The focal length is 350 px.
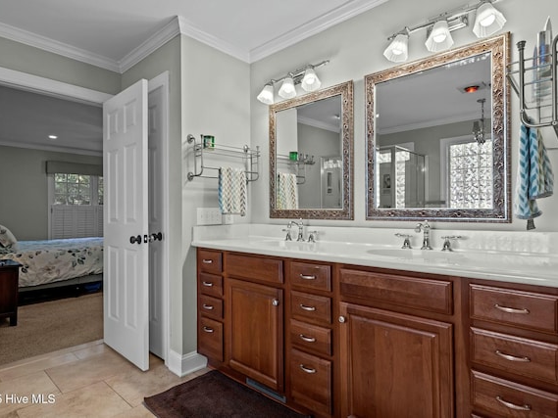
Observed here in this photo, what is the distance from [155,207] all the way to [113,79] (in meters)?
1.24

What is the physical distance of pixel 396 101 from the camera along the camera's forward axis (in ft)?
6.79

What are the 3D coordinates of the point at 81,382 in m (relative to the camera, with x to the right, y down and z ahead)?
(-1.28, 1.13, 2.30)

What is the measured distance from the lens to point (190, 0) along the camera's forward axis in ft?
7.08

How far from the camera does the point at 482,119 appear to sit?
5.78 ft

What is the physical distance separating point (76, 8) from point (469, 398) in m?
2.92

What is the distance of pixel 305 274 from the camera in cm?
177

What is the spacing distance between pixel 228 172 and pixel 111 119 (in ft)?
3.44

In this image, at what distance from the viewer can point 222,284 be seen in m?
2.24

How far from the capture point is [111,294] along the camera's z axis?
9.19 feet

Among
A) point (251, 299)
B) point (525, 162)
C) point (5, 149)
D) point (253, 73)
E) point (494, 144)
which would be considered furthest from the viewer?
point (5, 149)

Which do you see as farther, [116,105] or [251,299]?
[116,105]

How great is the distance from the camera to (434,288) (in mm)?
1350

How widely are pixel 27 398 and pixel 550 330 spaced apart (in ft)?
8.66

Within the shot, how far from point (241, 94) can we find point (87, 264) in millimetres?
3439

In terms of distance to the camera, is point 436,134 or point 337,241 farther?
point 337,241

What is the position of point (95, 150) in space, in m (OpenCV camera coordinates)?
(-3.55, -1.14, 6.83)

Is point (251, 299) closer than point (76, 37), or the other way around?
point (251, 299)

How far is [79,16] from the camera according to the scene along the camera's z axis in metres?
2.31

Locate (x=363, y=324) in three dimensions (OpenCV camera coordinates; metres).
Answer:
(0.37, 0.51, 1.56)

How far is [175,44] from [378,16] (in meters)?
1.37

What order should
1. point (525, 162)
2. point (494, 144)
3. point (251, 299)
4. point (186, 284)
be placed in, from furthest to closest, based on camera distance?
point (186, 284), point (251, 299), point (494, 144), point (525, 162)

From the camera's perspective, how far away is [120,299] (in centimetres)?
266
